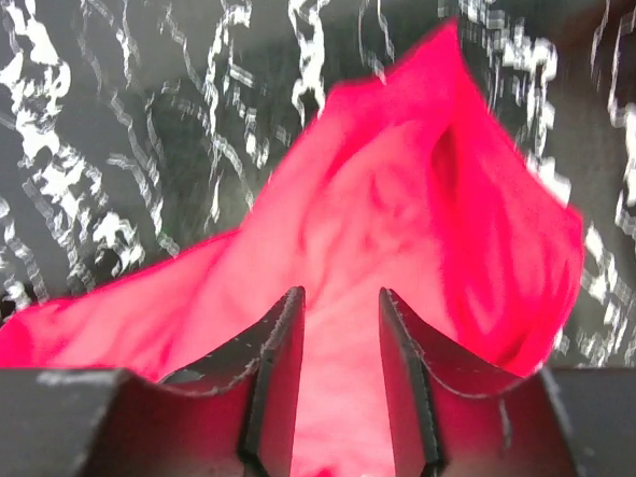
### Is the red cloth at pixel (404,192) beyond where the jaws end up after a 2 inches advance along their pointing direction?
Yes.

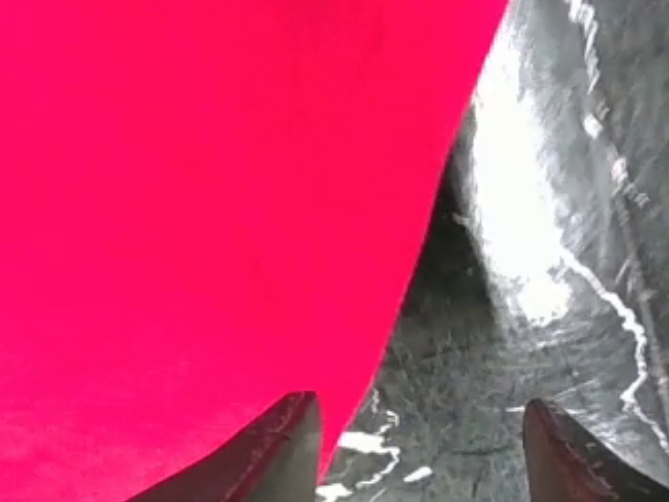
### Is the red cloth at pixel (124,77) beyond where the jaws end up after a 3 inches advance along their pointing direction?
No.

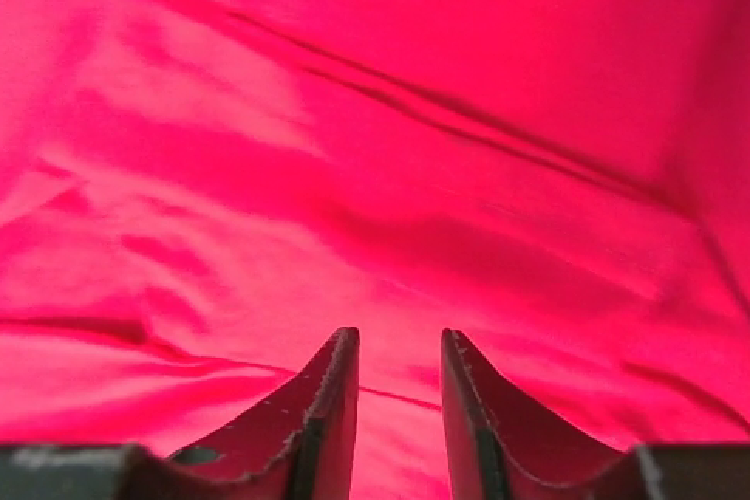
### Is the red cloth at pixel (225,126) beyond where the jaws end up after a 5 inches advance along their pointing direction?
No.

